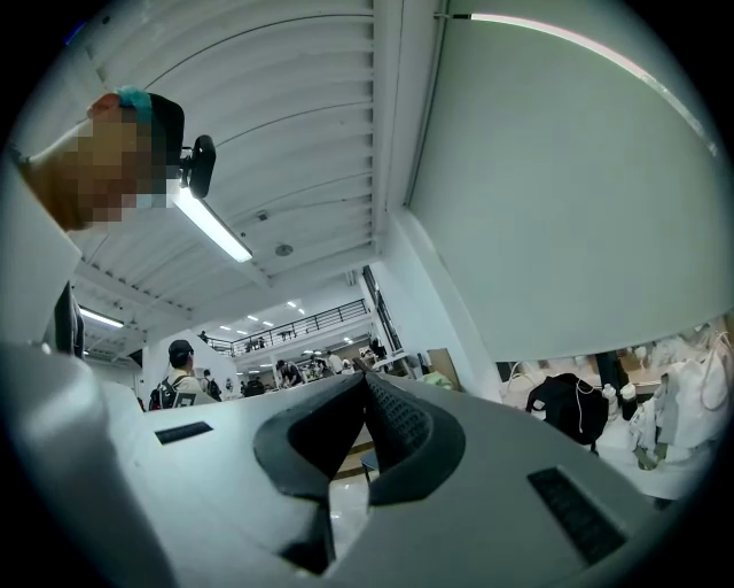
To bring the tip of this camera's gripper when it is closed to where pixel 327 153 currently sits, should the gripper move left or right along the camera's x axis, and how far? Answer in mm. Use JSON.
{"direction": "left", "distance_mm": 336}

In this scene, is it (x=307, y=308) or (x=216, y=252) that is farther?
(x=307, y=308)

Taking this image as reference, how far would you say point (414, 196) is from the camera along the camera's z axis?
5.242 ft

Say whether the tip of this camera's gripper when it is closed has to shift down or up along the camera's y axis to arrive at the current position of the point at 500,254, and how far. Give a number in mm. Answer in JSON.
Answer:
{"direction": "up", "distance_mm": 279}

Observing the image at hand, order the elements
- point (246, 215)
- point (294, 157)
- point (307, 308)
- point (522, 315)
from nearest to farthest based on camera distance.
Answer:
point (522, 315)
point (294, 157)
point (246, 215)
point (307, 308)

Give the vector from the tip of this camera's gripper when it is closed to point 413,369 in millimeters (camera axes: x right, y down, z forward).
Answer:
(696, 1097, 2277)

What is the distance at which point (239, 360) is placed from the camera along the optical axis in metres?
4.271

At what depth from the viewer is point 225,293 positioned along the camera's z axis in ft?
7.980

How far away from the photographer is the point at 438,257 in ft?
5.134

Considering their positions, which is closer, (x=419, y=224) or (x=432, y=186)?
(x=432, y=186)

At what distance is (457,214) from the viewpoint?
1.138m

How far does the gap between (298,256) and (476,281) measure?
225.7 cm

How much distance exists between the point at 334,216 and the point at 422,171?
1.125m

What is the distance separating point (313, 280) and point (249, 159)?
185.6 cm

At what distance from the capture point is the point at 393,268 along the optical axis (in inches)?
94.42

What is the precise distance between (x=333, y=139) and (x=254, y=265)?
1.860m

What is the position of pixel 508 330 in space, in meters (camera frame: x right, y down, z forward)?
(0.979, 0.268, 0.984)

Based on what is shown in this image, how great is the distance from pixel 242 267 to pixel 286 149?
146.1 centimetres

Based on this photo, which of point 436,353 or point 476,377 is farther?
point 436,353

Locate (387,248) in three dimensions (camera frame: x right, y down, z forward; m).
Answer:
(0.285, -0.600, 2.380)

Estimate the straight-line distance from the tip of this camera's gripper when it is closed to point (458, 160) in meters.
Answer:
1.352

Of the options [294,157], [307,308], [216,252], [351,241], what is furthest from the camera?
[307,308]

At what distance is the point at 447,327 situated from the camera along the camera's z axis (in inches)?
56.94

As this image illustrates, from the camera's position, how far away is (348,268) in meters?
2.740

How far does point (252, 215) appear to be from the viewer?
150.5 centimetres

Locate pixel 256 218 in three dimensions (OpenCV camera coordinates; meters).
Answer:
(-1.159, -0.762, 1.561)

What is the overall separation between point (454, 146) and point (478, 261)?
0.803 metres
